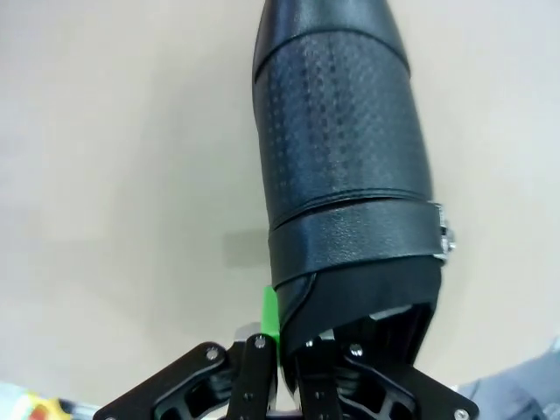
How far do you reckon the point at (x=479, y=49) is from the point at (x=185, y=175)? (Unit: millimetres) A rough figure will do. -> approx. 254 millimetres
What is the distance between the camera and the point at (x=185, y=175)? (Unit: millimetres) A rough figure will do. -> approx. 218 millimetres
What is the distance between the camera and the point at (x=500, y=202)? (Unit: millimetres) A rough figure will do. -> approx. 236 millimetres
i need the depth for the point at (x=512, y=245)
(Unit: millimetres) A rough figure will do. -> approx. 249 millimetres
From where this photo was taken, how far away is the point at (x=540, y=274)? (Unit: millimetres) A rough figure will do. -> approx. 263 millimetres
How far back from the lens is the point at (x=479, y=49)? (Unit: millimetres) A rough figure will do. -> approx. 196 millimetres
